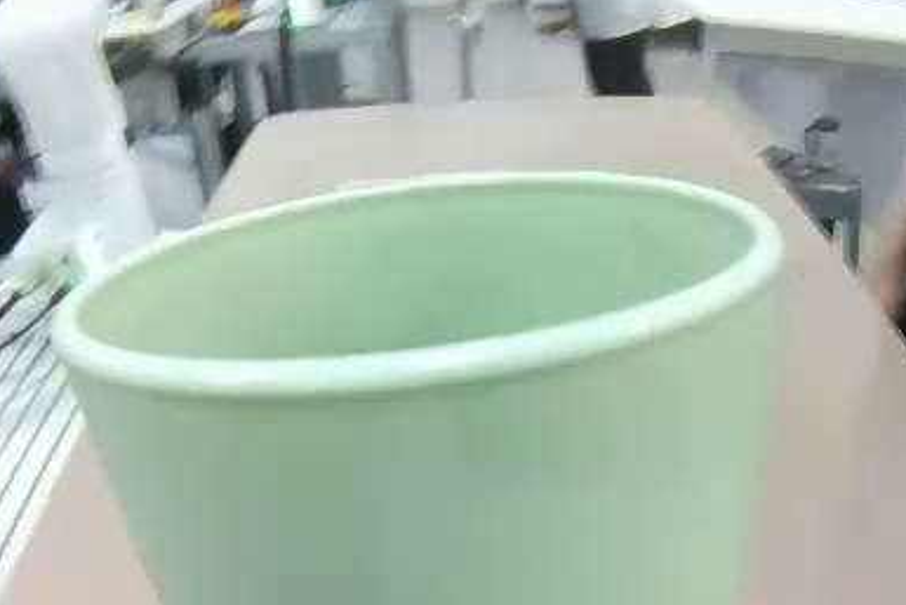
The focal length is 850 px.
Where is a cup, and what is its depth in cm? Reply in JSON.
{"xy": [424, 431], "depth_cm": 6.1}
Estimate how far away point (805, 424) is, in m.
0.507
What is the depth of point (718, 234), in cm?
9.8
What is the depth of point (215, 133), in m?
2.586
